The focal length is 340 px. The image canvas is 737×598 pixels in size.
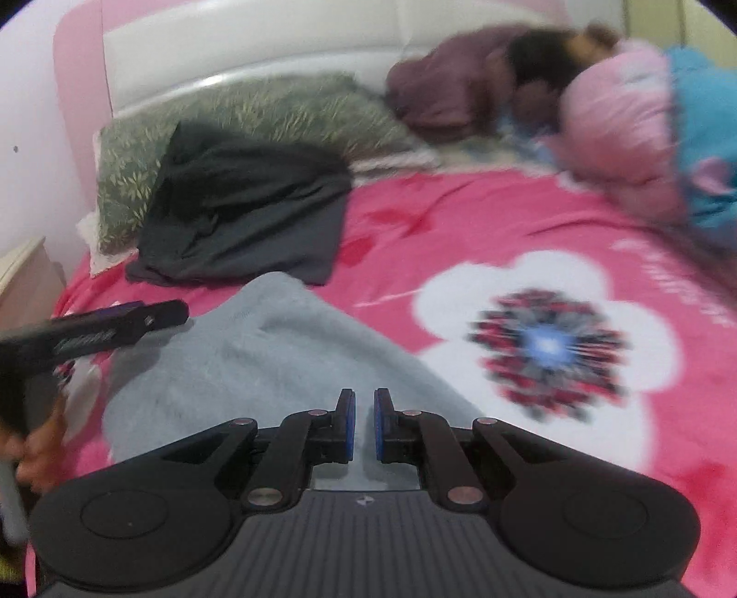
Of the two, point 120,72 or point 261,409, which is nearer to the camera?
point 261,409

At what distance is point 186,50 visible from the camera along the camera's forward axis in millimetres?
447

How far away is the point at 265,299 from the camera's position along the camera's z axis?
219 mm

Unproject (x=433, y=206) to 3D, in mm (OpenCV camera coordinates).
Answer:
(88, -137, 416)

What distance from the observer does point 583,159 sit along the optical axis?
1.525 feet

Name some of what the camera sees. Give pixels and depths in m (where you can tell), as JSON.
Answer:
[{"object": "pink flowered blanket", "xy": [460, 221], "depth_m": 0.382}, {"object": "pale nightstand", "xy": [23, 285]}, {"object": "light grey garment", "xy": [276, 359], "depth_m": 0.190}]

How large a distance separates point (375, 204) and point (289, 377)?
12.31 inches

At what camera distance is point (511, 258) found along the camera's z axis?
1.045 ft

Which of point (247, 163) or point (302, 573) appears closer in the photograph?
point (302, 573)

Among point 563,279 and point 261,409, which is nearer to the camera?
point 261,409

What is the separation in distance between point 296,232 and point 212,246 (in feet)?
0.30

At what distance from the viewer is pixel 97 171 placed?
1.130 feet

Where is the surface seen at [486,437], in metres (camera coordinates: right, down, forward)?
(0.033, 0.033, 0.083)

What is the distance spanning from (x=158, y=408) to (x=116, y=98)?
645 millimetres

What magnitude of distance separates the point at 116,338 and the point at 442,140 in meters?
0.57

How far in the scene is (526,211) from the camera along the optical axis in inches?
15.33

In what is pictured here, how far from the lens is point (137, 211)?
35.1cm

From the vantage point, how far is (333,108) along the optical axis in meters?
0.42
